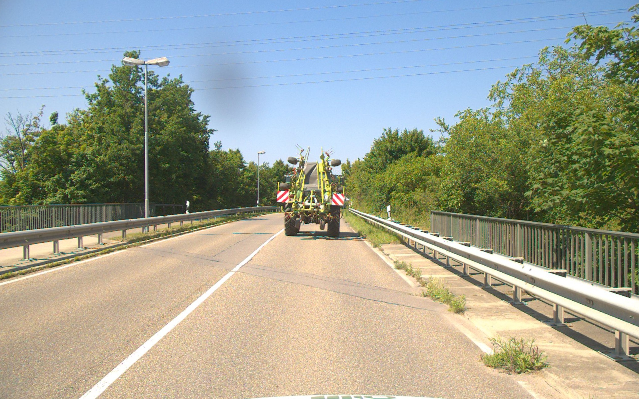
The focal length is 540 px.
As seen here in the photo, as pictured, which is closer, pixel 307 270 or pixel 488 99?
pixel 307 270

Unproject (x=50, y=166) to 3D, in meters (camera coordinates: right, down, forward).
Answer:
(-14.44, -1.49, 28.23)

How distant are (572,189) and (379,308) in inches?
140

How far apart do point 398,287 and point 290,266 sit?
343 centimetres

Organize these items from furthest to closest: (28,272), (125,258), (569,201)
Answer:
(125,258)
(28,272)
(569,201)

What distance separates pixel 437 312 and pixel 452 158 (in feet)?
39.7

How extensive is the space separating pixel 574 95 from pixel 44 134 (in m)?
25.7

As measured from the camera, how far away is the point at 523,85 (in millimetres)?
19394

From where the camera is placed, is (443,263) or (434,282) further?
(443,263)

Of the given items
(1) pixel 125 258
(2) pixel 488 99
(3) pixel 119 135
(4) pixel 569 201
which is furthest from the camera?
(3) pixel 119 135

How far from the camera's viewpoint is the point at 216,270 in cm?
1137

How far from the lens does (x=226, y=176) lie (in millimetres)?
61388

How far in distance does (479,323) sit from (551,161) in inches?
123

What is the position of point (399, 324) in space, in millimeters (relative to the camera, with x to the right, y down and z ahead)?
(923, 1504, 6625)

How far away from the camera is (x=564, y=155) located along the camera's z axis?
8.34 m

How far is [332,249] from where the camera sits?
1663cm

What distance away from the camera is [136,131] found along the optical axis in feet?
104

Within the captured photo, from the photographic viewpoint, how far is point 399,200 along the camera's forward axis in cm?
3212

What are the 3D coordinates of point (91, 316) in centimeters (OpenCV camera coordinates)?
(-302, 148, 693)

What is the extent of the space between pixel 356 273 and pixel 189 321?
17.2ft

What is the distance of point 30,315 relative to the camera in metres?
6.85

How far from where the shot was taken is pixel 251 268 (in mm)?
11700

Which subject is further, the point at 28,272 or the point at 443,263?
the point at 443,263
